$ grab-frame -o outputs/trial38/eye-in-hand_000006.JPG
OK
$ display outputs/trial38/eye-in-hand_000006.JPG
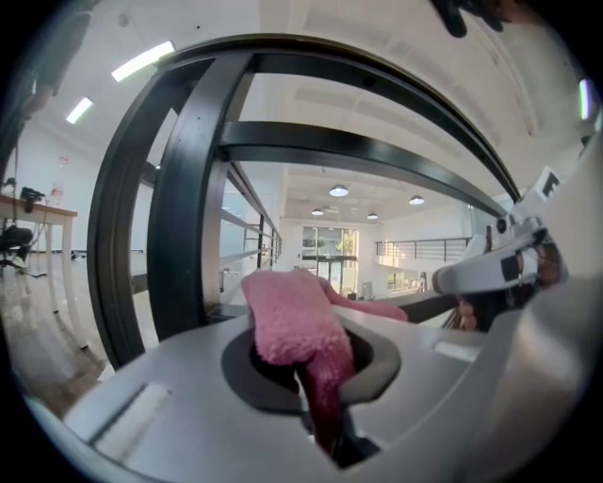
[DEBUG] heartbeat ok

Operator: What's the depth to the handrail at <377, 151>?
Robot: Looks like 0.4 ft.
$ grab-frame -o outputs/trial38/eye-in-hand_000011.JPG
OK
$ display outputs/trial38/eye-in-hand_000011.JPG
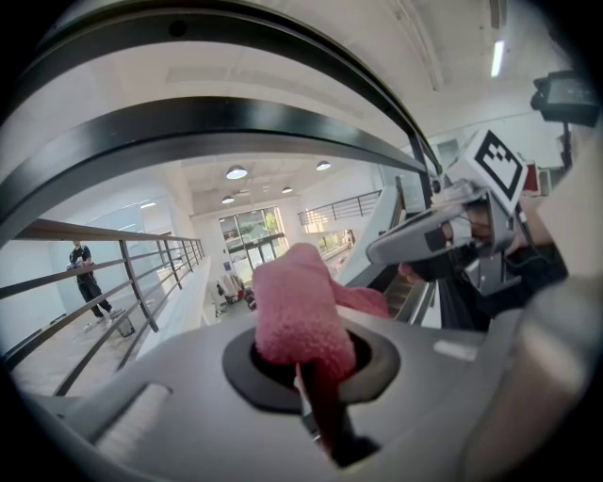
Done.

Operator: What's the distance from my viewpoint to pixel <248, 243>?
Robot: The camera is 23.5 ft from pixel <248, 243>.
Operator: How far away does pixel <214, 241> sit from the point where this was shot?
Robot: 20.0 ft, roughly.
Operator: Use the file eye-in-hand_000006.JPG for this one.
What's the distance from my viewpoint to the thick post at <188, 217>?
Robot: 0.3 ft from the camera.
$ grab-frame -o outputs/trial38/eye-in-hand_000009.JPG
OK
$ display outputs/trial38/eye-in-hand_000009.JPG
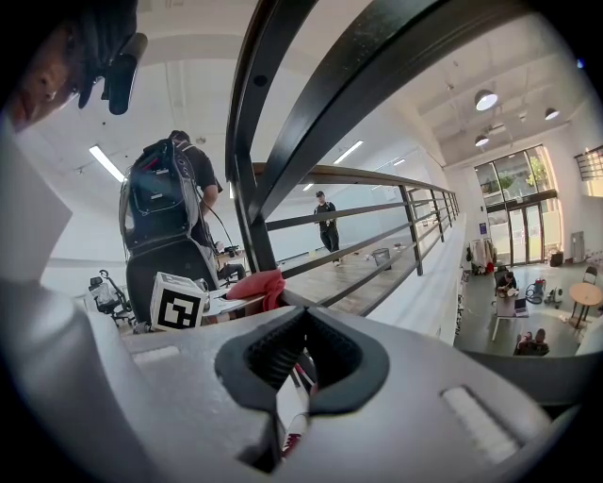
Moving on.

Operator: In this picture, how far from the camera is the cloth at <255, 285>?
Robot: I'd estimate 0.8 ft.
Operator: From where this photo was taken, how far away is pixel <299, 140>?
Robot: Roughly 0.3 ft from the viewpoint.
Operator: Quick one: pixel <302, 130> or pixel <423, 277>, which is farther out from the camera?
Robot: That's pixel <423, 277>.
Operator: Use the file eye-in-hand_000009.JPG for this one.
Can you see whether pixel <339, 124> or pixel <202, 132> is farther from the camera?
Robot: Farther: pixel <202, 132>
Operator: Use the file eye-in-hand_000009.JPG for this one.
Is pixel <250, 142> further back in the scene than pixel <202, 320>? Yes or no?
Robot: Yes.
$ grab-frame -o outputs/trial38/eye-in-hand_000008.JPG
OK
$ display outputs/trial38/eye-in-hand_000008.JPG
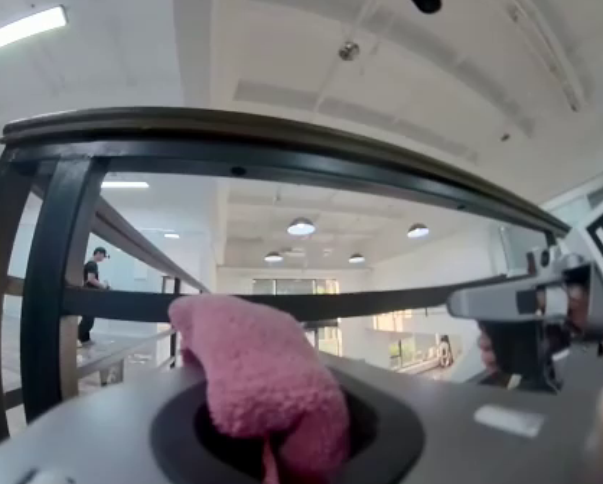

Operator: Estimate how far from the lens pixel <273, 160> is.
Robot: Close to 0.9 ft.
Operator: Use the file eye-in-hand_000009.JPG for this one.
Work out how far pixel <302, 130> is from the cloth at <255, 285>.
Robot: roughly 0.8 ft
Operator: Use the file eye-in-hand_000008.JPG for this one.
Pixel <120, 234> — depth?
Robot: It's roughly 1.6 ft from the lens.
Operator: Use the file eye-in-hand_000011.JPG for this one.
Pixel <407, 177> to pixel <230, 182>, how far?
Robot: About 22.2 ft apart.
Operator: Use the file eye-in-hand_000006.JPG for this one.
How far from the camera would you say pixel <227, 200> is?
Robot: Maybe 14.3 ft.
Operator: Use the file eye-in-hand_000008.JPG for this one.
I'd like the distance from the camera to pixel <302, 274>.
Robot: I'd say 23.7 ft.
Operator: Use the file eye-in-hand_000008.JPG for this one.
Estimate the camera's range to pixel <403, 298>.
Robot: 1.0 ft from the camera.
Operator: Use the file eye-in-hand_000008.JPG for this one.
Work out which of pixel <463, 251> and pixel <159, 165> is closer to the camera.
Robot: Pixel <159, 165>.
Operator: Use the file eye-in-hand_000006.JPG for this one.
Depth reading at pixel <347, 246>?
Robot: It's 22.4 ft away.
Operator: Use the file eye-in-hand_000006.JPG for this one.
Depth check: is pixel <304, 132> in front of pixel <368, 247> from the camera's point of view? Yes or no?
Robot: Yes.
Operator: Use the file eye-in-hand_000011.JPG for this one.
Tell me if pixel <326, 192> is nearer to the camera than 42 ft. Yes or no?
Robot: Yes.
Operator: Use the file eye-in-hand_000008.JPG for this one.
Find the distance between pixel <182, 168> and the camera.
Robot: 0.8 ft or so.
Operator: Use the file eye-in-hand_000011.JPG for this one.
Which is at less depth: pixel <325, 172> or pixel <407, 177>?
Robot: Pixel <407, 177> is nearer.
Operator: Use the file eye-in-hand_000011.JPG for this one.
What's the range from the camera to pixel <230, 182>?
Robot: Approximately 17.9 ft.
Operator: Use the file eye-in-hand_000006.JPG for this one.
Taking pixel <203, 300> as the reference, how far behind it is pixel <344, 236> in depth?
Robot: My estimate is 22.2 ft.
